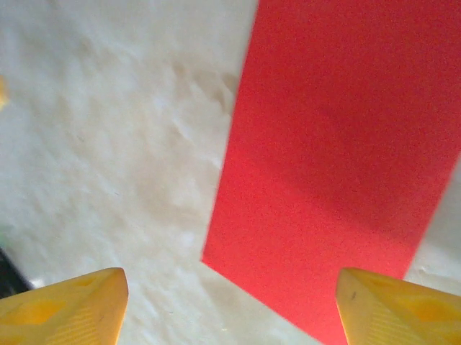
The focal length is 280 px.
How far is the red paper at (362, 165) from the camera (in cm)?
12.3
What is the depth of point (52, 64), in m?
0.236
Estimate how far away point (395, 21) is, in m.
0.108
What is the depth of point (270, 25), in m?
0.134
